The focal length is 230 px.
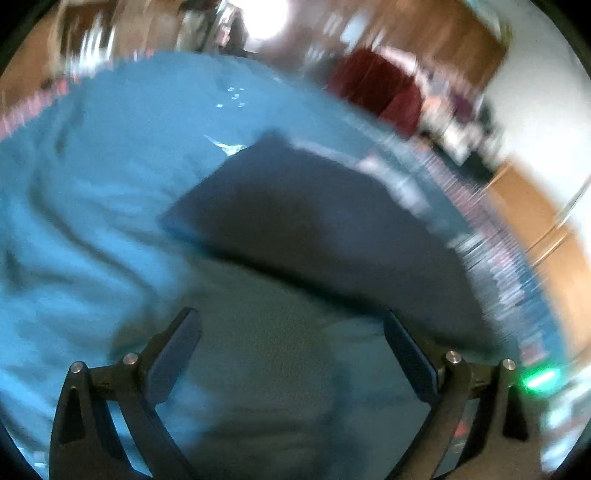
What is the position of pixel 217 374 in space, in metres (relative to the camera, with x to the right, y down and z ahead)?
(-0.044, 0.073, 0.111)

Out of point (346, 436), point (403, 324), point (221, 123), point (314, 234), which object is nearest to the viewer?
point (403, 324)

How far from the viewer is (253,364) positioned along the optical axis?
12.5 cm

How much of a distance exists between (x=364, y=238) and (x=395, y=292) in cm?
7.4

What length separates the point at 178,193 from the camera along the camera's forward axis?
0.181 m

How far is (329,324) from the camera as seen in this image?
6.66 inches

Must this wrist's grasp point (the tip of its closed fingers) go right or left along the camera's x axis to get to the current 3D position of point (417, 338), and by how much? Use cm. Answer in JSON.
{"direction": "right", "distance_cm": 4.9}

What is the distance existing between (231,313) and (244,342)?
0.021 metres

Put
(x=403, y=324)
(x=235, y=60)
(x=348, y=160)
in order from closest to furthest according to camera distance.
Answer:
(x=403, y=324)
(x=348, y=160)
(x=235, y=60)

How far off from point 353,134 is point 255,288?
577 mm

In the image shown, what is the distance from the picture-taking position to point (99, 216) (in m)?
0.128

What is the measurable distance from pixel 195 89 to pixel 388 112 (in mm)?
1349

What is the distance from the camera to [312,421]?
0.115 metres

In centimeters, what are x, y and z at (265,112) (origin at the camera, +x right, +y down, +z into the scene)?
(-5.8, -26.5, 39.3)

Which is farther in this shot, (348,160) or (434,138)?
(434,138)

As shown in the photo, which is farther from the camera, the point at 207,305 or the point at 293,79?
the point at 293,79

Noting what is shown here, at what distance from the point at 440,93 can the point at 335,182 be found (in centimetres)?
176.9

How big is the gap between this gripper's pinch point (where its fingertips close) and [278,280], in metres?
0.046

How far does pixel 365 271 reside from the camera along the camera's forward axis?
0.228 m

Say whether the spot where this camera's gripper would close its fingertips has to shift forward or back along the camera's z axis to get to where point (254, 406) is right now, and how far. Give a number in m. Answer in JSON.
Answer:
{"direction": "back", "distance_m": 0.023}

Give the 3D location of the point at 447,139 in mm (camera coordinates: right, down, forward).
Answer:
(1080, -758, 1228)

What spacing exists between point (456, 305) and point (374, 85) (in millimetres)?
1473

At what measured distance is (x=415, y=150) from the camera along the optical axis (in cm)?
103.1

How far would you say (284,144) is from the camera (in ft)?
1.077

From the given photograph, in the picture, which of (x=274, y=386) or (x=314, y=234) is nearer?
(x=274, y=386)

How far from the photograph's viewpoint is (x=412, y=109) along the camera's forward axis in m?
1.179

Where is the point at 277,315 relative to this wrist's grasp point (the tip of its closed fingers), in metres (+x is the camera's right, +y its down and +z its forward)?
(-0.012, 0.013, 0.024)
